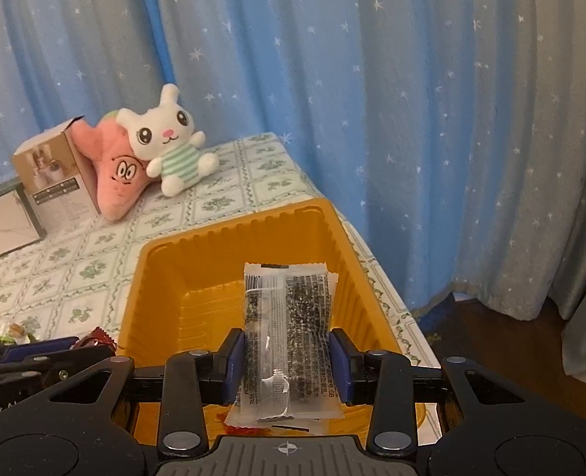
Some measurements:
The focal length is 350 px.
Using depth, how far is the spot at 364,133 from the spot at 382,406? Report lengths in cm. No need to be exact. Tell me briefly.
roughly 85cm
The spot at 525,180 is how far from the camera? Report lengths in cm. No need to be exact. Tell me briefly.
86cm, roughly.
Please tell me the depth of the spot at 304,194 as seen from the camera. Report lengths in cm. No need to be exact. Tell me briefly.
Around 53cm.
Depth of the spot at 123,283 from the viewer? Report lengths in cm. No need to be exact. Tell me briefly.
Estimated at 44cm.
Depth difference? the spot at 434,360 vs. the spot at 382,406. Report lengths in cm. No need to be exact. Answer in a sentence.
That's about 21cm.
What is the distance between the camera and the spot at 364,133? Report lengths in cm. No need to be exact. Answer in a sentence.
I'd estimate 85cm.
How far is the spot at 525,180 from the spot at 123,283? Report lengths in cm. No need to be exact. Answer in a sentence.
They're about 100cm apart.
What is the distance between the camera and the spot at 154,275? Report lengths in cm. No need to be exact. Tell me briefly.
37cm.
